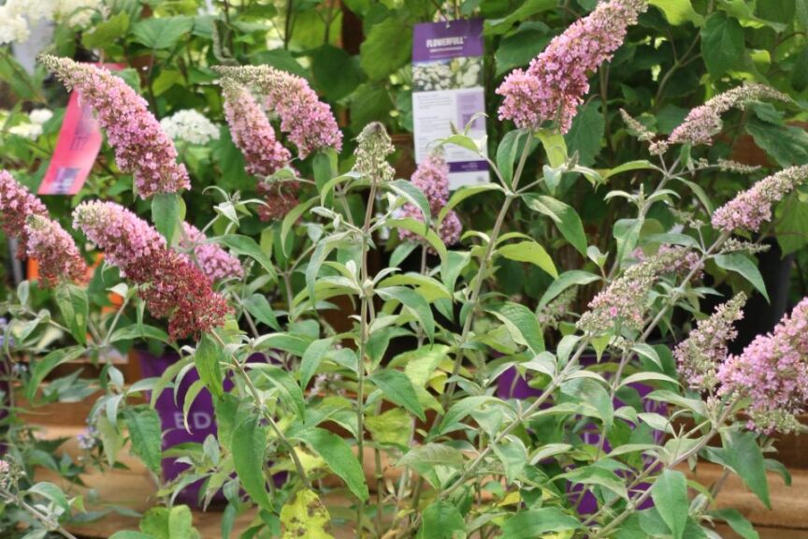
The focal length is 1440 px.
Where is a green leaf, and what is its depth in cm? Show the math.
Position in the image: (252, 459)
Edge pixels: (245, 418), (259, 506)
Apparent size = sqrt((259 - 245)^2 + (506 - 418)^2) = 89 px
Physical size: about 8.4 cm
Depth = focal length * physical size / apparent size = 1440 * 8.4 / 89 = 135.9 cm
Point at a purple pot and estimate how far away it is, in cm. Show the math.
Position in the image: (590, 433)
Edge pixels: (504, 371), (652, 501)
Apparent size = sqrt((652 - 504)^2 + (501 - 371)^2) = 197 px
Physical size: about 23.9 cm
Depth = focal length * physical size / apparent size = 1440 * 23.9 / 197 = 174.7 cm
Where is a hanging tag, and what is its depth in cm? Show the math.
Position in the image: (450, 94)
Edge pixels: (442, 22), (457, 185)
Apparent size = sqrt((457 - 442)^2 + (185 - 22)^2) = 164 px
Physical size: about 20.3 cm
Depth = focal length * physical size / apparent size = 1440 * 20.3 / 164 = 178.2 cm
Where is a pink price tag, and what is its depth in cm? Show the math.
Position in the image: (74, 148)
Edge pixels: (58, 194), (107, 64)
Apparent size = sqrt((107 - 58)^2 + (194 - 64)^2) = 139 px
Physical size: about 18.2 cm
Depth = focal length * physical size / apparent size = 1440 * 18.2 / 139 = 188.5 cm
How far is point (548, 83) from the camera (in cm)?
137.9
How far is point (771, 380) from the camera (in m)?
1.251
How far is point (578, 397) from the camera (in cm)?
137.2
